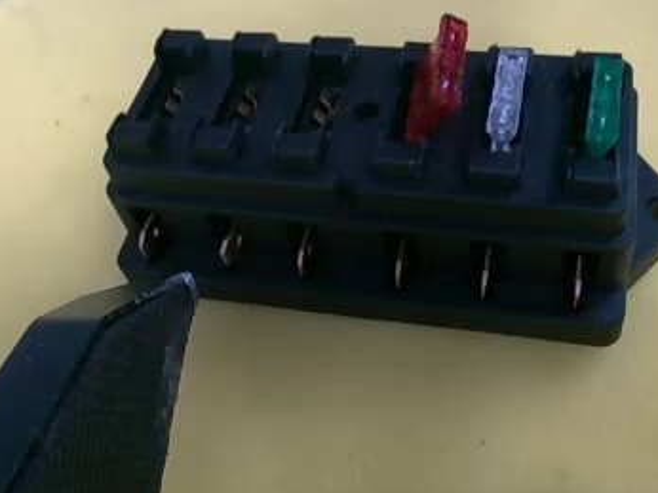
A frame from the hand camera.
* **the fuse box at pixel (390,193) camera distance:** 12.1 centimeters
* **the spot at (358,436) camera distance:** 12.5 centimeters
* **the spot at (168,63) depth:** 14.4 centimeters
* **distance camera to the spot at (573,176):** 11.3 centimeters
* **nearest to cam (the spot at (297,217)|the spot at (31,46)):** the spot at (297,217)
